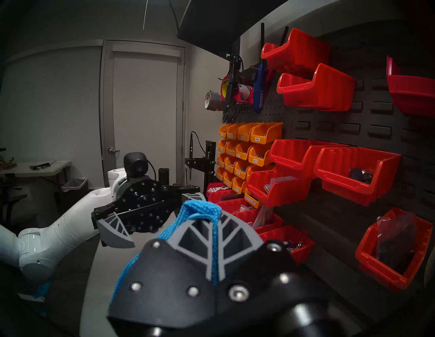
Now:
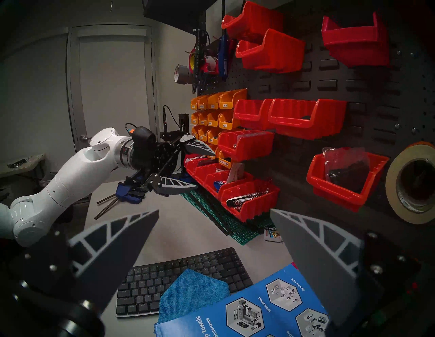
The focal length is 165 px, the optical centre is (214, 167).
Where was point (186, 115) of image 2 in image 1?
[214, 143]
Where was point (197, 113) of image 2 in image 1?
[224, 141]
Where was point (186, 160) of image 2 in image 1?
[209, 190]
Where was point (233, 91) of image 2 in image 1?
[267, 125]
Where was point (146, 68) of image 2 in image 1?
[177, 88]
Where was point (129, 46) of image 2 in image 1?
[162, 66]
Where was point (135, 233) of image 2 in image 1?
on the gripper
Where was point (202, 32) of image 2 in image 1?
[236, 58]
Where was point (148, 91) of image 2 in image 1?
[178, 111]
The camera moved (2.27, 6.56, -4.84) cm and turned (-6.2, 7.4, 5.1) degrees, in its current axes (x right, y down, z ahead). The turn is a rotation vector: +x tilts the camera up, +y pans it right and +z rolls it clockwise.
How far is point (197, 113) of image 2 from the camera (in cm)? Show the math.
Same point in image 1: (224, 141)
Lens distortion: small
With the camera's turn undone = (224, 141) rotated by (6.2, -7.4, -5.1) degrees = (199, 122)
Parallax in y = 122 - 113 = 9 px, too small to triangulate
Depth ~ 90.2 cm
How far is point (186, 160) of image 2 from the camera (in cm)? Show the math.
Same point in image 1: (209, 190)
Lens distortion: small
With the camera's turn undone = (209, 190) rotated by (6.2, -7.4, -5.1) degrees = (189, 173)
Parallax in y = 173 - 160 = 13 px
Pixels from centre = 173 - 167 = 6 px
Depth = (focal length * move down - pixels from centre * move ahead) / parallax = (165 * 6.56 - 6 * (-4.84)) / 13 = (1082.4 - (-29.04)) / 13 = 1111.44 / 13 = 85.5 cm
